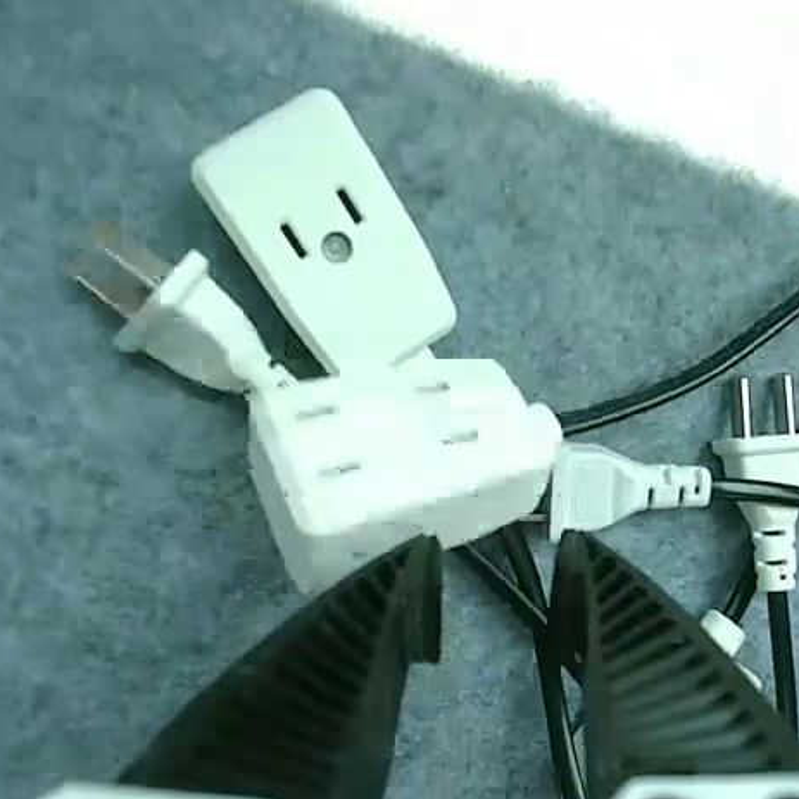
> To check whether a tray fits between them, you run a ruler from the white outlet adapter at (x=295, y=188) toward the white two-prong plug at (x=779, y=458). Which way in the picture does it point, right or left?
right
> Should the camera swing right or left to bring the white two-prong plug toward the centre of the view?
right
